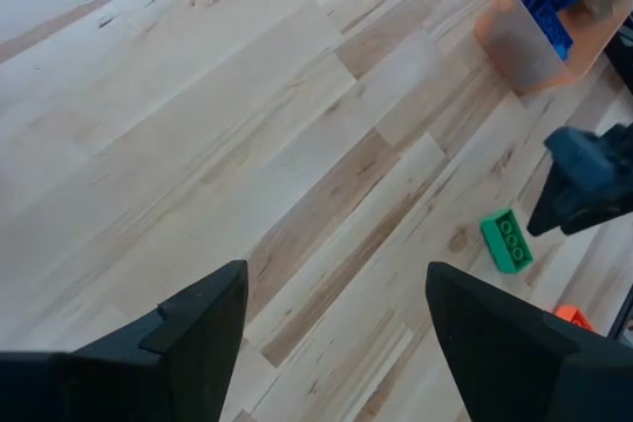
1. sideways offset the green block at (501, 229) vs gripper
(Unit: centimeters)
I'd say 19.4 centimeters to the right.
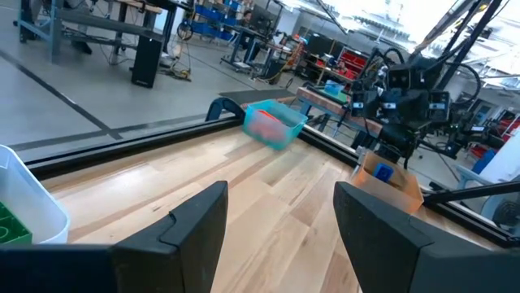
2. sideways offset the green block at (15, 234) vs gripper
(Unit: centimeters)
I'd say 20.9 centimeters to the left.
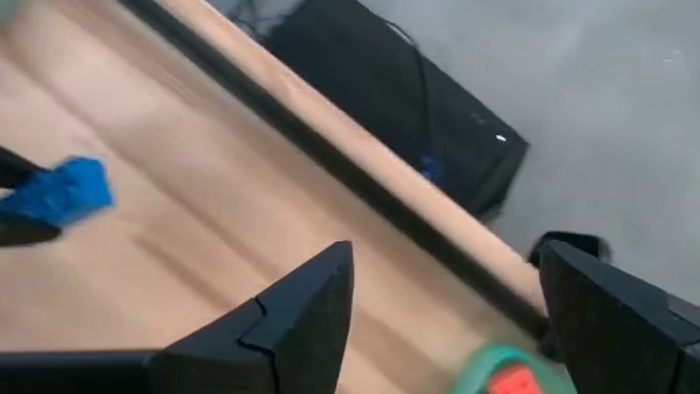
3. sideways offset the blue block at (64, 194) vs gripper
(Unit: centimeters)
I'd say 22.5 centimeters to the left.
